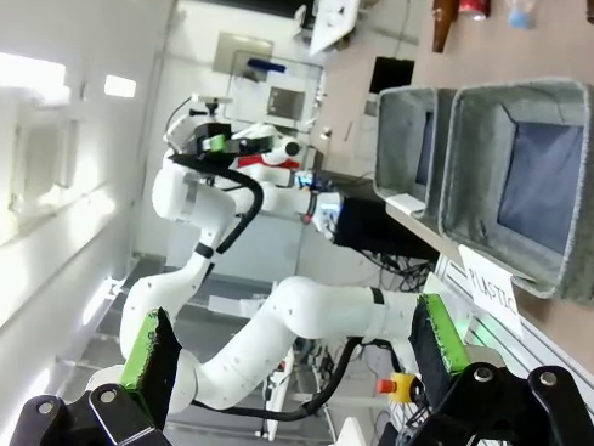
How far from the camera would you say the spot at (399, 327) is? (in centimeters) approximately 84.4 cm
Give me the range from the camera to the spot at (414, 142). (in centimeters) approximately 84.8 cm
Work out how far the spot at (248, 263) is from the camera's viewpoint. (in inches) approximately 188.0 in
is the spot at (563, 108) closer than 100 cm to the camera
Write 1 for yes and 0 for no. 1
